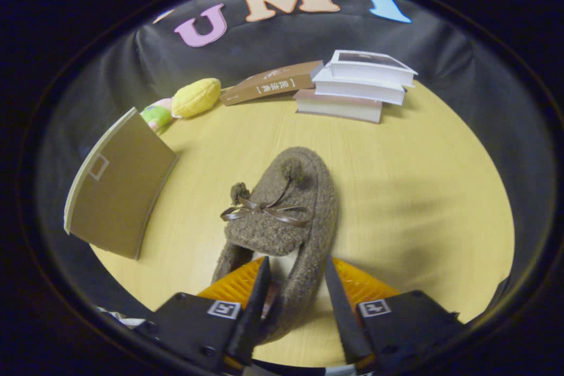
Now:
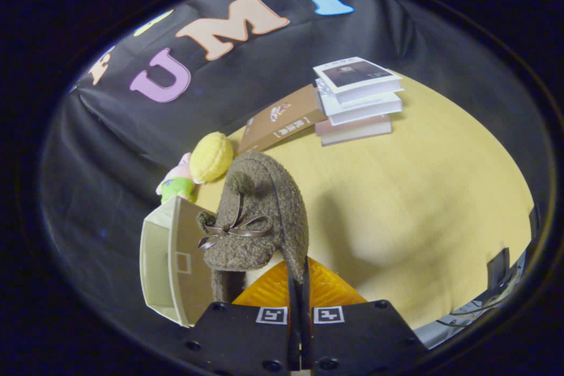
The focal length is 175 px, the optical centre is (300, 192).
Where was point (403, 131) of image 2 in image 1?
[393, 128]
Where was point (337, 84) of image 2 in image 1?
[341, 59]
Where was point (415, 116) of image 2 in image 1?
[415, 121]
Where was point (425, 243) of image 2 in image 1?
[347, 257]
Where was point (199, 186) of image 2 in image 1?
[175, 120]
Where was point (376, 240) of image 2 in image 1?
hidden
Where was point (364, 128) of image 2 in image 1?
[347, 105]
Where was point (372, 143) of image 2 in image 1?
[347, 123]
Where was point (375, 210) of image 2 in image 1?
hidden
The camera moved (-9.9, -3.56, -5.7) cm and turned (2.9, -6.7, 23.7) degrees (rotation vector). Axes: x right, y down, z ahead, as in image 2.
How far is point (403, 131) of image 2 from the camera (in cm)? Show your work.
In image 1: (393, 128)
Lens distortion: too large to triangulate
Depth by eye ≈ 31.3 cm
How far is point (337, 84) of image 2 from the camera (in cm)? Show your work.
In image 1: (341, 59)
Lens distortion: too large to triangulate
Depth by eye ≈ 32.3 cm
